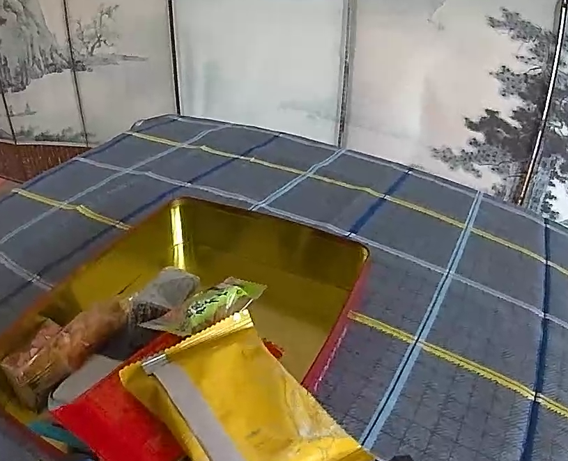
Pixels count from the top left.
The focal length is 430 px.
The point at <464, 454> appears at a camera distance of 8.6 inches.
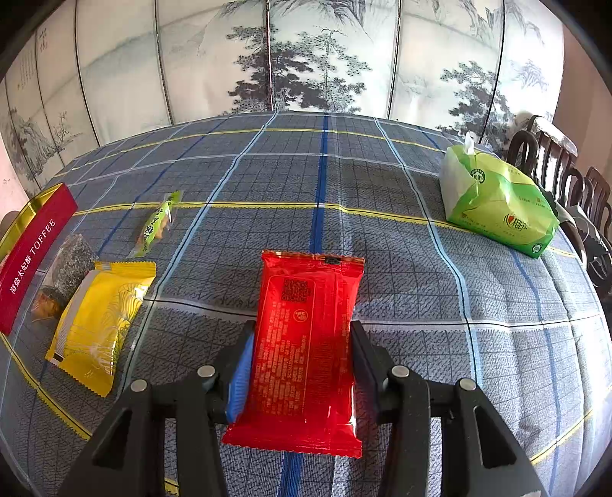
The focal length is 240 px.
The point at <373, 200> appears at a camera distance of 8.1 inches.
